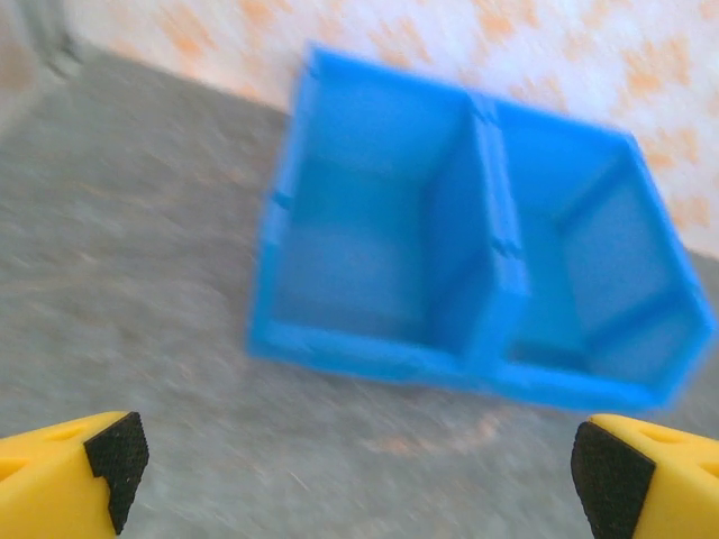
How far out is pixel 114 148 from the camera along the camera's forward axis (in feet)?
1.29

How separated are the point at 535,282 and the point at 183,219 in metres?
0.33

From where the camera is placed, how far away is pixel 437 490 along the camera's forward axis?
30.2cm

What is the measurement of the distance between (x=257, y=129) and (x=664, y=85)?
0.38 m

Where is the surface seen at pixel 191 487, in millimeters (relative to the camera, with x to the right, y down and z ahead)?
(-99, 133, 268)

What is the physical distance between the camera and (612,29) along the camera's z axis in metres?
0.37

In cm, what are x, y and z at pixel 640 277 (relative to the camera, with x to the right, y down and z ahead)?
(23.8, 0.6, 36.3)

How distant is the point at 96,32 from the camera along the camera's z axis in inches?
18.48

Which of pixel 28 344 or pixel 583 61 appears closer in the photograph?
pixel 28 344

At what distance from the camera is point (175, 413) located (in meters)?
0.29

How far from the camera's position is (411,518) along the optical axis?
0.29 metres

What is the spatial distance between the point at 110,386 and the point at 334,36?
35.7 cm

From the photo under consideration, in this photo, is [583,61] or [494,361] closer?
[494,361]

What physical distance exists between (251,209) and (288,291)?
0.09 meters

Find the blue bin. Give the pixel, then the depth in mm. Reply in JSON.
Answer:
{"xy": [371, 348], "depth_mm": 284}

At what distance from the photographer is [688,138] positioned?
0.42 metres

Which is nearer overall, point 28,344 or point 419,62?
point 28,344

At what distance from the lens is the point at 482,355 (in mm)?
288
